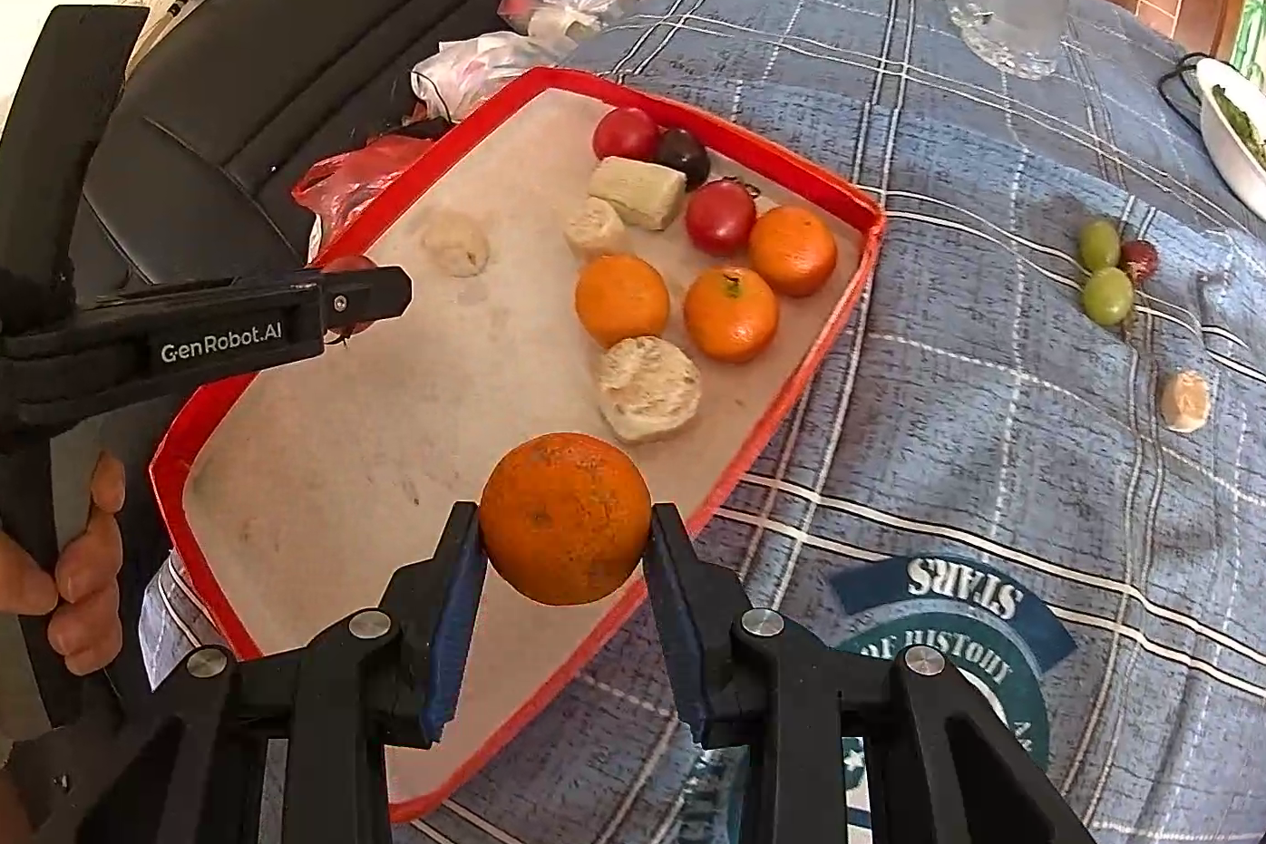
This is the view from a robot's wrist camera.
[request] Would turning the camera left swing it toward or away from the red-rimmed white tray at (297, 480)?
[reply] Toward
[request] Would the red-rimmed white tray at (297, 480) be on the left or right hand side of a person facing the camera head-on?
[reply] Right
[request] Does the orange at (563, 505) fail to be farther from the lens than the red tomato at (624, 133)?
[reply] Yes
